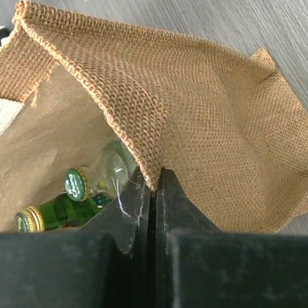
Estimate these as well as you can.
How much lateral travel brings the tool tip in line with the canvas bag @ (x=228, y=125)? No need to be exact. 4cm right
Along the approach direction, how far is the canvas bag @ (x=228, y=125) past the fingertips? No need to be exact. approx. 5cm
